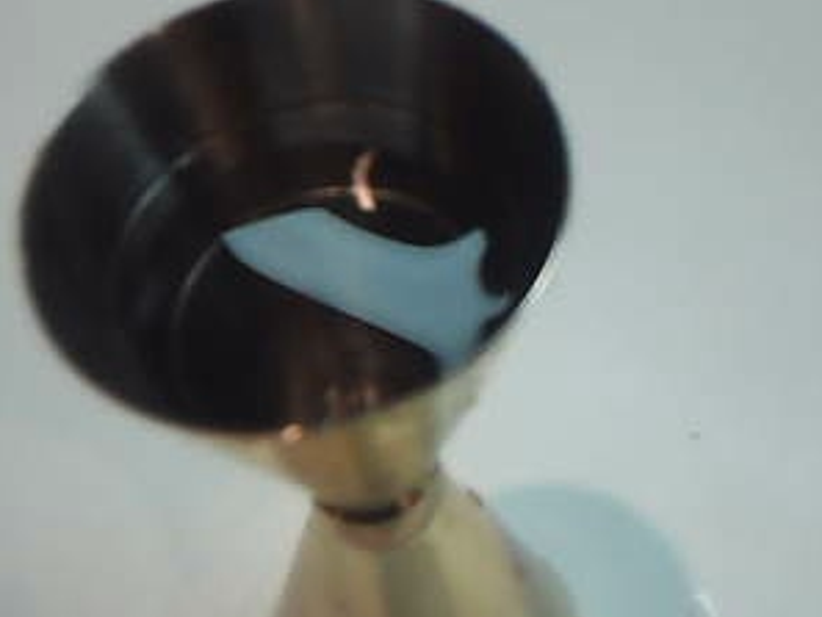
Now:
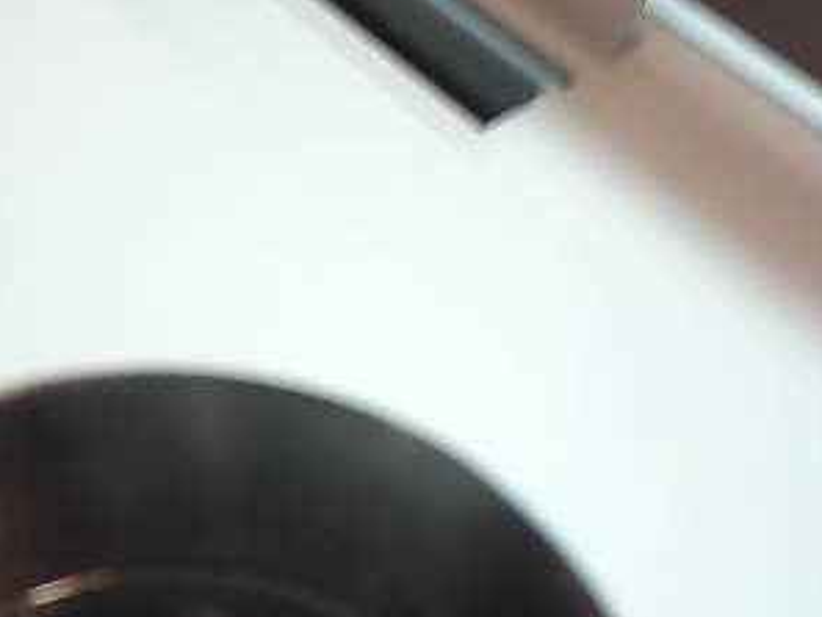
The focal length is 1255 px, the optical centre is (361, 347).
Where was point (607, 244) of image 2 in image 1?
out of view
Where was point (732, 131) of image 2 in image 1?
out of view
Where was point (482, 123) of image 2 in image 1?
out of view
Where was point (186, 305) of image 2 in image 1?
out of view
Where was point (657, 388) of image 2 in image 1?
out of view
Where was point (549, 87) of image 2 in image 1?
out of view
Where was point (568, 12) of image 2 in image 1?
out of view
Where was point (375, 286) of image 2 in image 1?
out of view
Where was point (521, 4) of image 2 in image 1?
out of view
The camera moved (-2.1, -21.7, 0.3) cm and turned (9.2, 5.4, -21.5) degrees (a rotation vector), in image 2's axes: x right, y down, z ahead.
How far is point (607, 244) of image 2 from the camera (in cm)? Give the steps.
Match in image 1: out of view, so can't triangulate
Estimated depth: about 49.4 cm
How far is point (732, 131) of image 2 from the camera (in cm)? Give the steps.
Match in image 1: out of view, so can't triangulate
Estimated depth: about 55.6 cm
